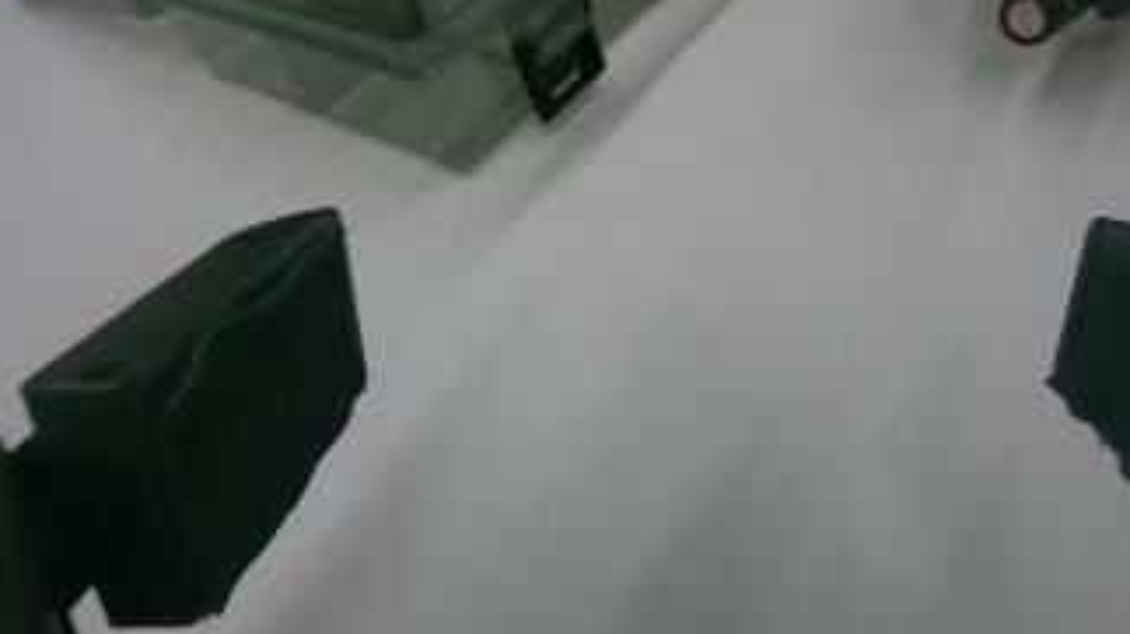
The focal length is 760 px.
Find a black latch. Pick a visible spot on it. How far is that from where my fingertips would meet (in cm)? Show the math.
Where the fingertips would meet: at (723, 320), depth ≈ 11.2 cm
Black latch: at (554, 33), depth ≈ 19.7 cm
Forward = object depth − fingertip depth = 19.7 − 11.2 = 8.5 cm
Right of the fingertips ≈ -3.6 cm
Down from the fingertips ≈ -7.0 cm
Total distance = √(forward² + right² + down²) = √(8.5² + (-3.6)² + (-7.0)²) = 11.6 cm
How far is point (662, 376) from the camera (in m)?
0.156
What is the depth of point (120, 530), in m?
0.064
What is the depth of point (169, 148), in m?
0.236
